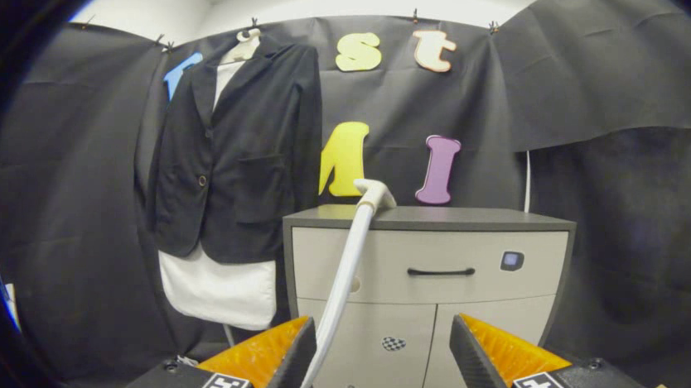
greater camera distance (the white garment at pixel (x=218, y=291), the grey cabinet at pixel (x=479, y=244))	white garment
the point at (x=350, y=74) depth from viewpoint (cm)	101.2
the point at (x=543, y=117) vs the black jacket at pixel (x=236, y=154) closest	black jacket at pixel (x=236, y=154)
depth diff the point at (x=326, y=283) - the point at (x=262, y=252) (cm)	-7.9
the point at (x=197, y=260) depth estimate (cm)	52.2
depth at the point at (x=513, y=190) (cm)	92.0
